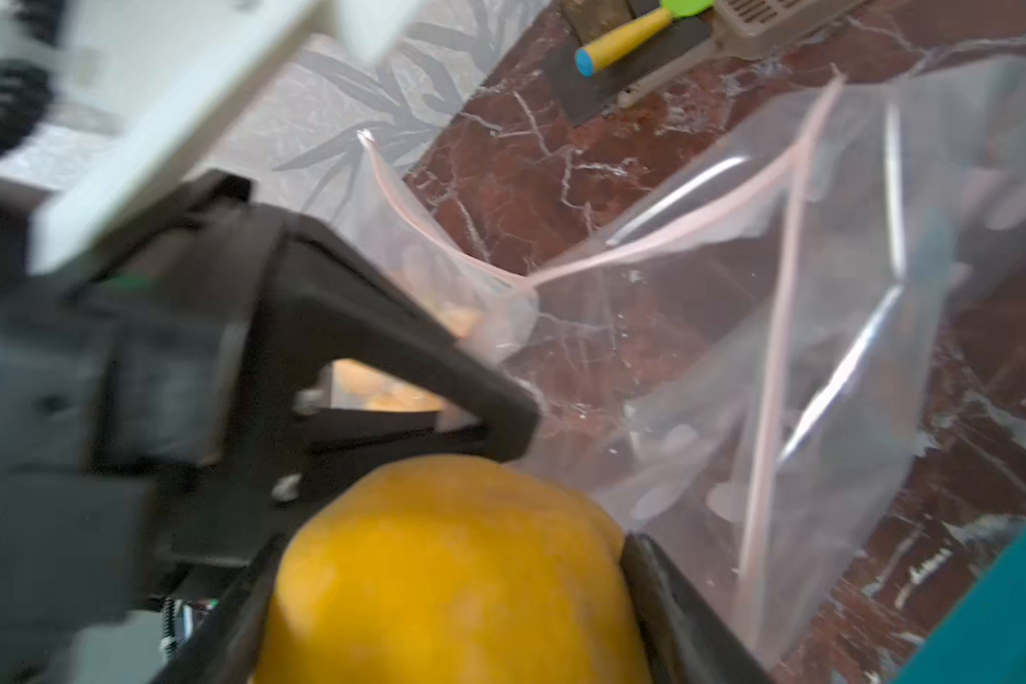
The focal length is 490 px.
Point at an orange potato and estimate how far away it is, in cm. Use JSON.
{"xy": [448, 584], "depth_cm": 7.0}
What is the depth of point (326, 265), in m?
0.11
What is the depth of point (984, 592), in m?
0.13
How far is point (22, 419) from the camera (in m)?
0.06
